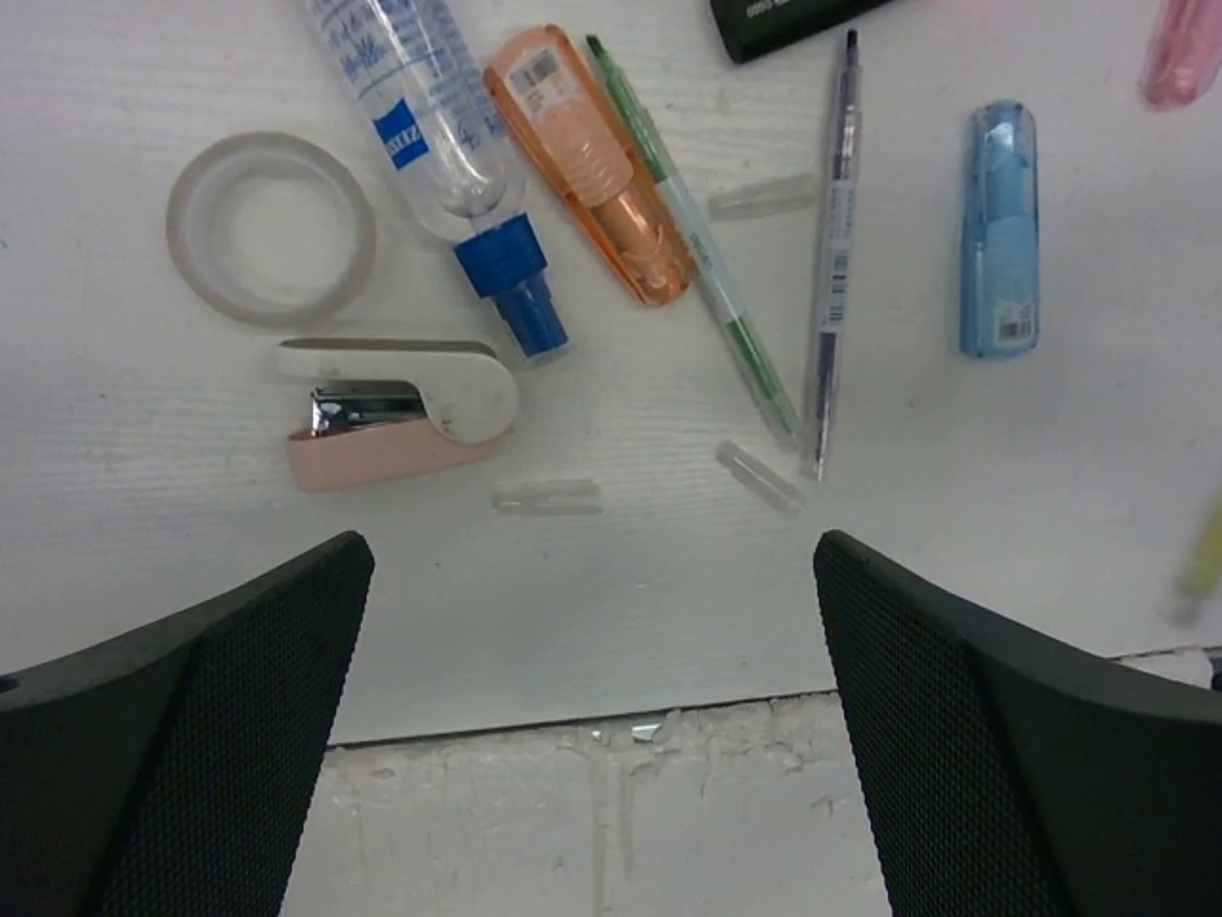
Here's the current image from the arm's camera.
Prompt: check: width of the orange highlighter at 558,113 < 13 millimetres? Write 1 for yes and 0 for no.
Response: 0

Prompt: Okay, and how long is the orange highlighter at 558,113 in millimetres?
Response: 85

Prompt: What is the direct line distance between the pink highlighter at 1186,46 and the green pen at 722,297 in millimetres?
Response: 185

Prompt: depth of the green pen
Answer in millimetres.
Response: 238

